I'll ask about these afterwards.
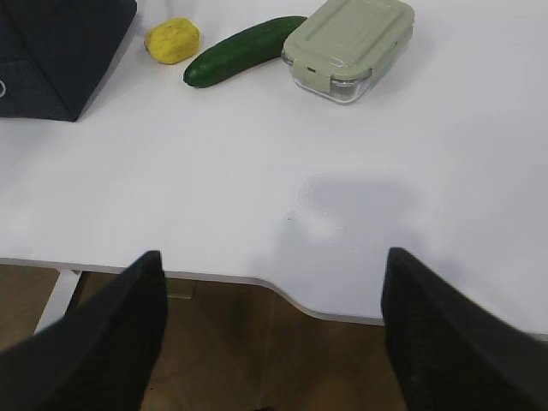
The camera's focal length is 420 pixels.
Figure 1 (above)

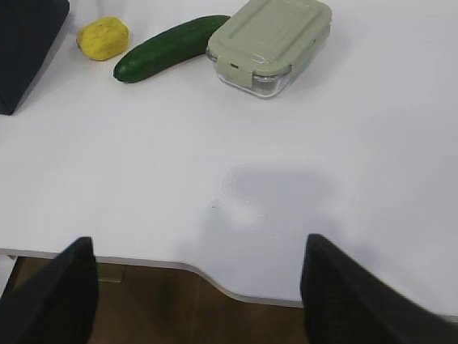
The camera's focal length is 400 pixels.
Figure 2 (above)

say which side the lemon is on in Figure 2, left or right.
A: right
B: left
B

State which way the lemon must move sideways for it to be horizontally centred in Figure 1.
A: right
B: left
A

